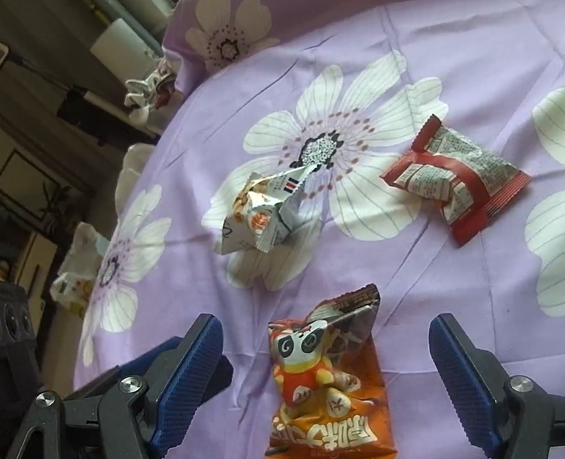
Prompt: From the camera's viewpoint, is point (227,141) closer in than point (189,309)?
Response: No.

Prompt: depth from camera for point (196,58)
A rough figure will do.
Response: 619 mm.

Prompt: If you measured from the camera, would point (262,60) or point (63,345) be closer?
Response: Point (262,60).

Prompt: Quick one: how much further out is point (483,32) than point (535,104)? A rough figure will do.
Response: 67 mm.

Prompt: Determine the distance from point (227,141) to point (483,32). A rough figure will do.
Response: 318 mm.

